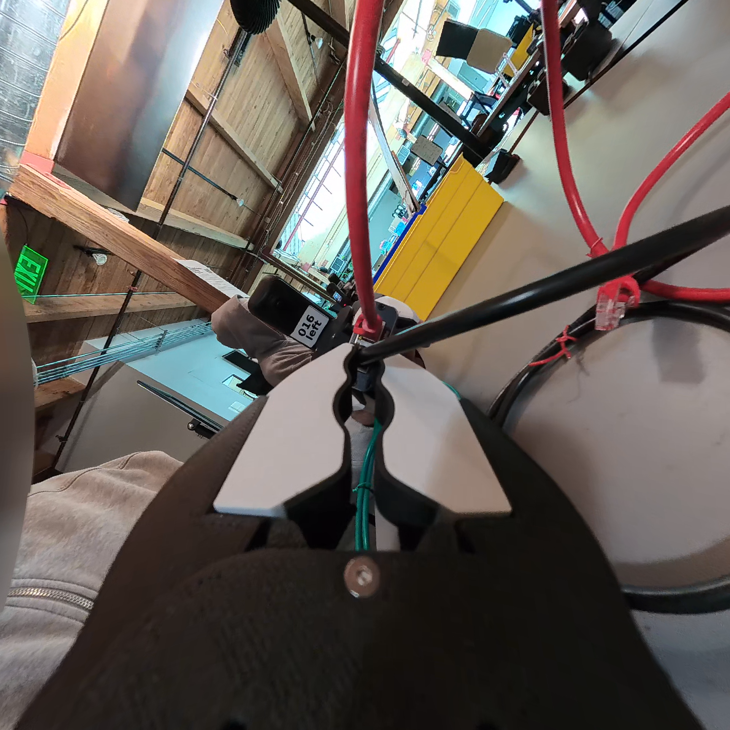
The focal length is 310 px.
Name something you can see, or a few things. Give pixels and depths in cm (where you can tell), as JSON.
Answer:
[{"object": "black cord", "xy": [557, 284]}, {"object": "red plug", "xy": [369, 324], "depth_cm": 13.2}]

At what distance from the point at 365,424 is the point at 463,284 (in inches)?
10.27

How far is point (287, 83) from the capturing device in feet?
15.00

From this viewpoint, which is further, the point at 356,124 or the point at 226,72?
the point at 226,72

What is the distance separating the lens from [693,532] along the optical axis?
9.3 centimetres

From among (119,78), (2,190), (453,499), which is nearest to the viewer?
(453,499)

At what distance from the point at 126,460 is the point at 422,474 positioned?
42.8 cm

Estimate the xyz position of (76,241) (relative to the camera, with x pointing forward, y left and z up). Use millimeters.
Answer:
(3031, 2854, 1221)

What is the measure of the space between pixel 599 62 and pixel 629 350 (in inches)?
23.31

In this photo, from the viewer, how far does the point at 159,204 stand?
11.582 feet

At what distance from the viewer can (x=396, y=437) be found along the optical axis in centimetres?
8.2

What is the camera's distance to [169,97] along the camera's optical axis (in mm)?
1857

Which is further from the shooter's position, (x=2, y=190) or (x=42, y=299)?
(x=42, y=299)

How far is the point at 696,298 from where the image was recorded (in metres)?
0.13

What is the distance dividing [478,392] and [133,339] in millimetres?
5420

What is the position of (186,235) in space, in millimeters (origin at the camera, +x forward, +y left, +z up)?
(4533, 2637, 1916)

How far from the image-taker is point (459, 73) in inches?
179.48

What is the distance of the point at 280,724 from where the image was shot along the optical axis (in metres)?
0.04
